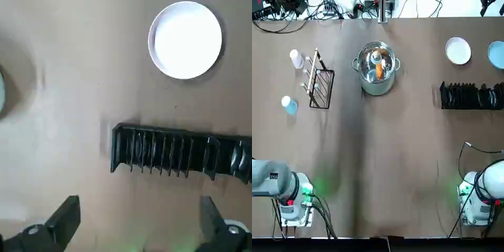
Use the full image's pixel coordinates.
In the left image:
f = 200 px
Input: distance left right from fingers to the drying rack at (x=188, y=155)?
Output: Approximately 0.107 metres right.
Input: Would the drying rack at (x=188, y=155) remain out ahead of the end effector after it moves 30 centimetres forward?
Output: yes
